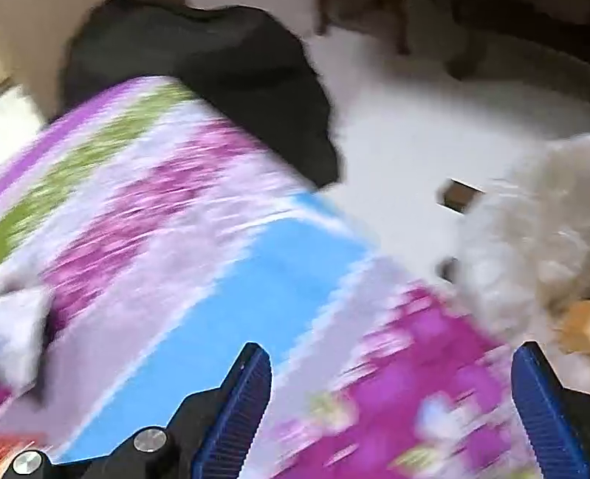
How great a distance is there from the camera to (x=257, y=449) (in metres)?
0.166

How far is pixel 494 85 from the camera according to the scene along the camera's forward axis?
1.151 metres

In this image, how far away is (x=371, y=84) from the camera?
4.252ft

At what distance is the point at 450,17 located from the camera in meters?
1.526

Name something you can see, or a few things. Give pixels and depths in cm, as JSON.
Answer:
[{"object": "cloth-covered table", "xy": [216, 246], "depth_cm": 24.3}]

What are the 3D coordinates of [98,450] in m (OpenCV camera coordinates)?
(-0.095, 0.095, 0.179)

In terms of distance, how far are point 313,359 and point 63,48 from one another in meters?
1.580

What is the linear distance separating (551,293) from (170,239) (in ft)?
0.972

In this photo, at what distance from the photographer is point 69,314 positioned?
238 millimetres

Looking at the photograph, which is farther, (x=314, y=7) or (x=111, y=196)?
(x=314, y=7)

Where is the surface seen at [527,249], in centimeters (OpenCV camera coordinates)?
(14.1, 0.7, 25.0)

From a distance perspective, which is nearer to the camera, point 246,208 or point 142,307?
point 142,307

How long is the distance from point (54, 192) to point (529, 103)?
1.149 meters

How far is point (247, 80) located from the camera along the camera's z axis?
1108mm

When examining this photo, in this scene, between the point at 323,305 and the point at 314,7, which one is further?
the point at 314,7

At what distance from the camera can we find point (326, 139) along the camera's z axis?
1.110 meters

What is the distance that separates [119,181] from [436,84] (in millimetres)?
1131

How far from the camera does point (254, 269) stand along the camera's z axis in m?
0.226
